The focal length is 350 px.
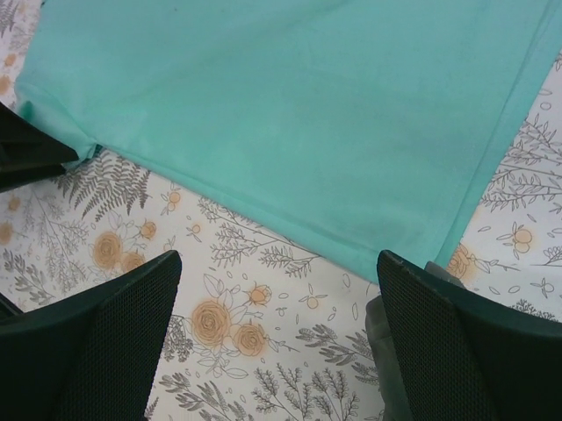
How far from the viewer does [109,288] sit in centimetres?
9.9

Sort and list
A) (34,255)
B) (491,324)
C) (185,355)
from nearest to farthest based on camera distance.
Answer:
1. (491,324)
2. (185,355)
3. (34,255)

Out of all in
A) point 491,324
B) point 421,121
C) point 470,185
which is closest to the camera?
point 491,324

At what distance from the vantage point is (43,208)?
412 mm

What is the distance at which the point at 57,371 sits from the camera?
2.68 inches

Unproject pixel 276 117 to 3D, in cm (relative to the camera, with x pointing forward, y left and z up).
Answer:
(32.2, 0.5, 9.0)

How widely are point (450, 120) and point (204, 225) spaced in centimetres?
23.1

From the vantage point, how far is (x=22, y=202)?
0.428 metres

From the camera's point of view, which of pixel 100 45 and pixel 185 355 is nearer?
pixel 185 355

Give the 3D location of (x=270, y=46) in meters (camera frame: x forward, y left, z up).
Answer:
(0.337, 0.010, 0.165)

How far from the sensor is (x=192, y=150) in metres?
0.349

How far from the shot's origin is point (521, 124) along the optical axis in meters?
0.250

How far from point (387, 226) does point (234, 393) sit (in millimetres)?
189

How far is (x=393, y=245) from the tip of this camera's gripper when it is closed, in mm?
147

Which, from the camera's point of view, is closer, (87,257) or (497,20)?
(497,20)

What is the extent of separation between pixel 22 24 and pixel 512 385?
67.2 cm

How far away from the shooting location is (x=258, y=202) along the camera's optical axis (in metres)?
0.313

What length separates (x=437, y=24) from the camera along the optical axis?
11.16 inches

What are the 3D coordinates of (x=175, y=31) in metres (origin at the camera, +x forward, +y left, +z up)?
(0.385, 0.119, 0.207)

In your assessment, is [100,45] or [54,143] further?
[100,45]

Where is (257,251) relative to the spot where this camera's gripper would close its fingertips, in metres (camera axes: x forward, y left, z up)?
(0.156, 0.019, -0.013)

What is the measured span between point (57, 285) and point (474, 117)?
0.444m

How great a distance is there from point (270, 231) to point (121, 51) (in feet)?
0.978

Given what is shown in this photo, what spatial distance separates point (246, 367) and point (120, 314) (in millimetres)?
223

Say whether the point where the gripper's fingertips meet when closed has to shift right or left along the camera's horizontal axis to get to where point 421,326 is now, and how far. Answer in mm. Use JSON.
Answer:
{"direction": "right", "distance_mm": 43}

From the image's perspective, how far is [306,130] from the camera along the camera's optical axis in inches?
12.14

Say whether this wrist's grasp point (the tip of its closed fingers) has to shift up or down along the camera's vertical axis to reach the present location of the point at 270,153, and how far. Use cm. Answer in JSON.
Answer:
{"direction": "up", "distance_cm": 7.5}
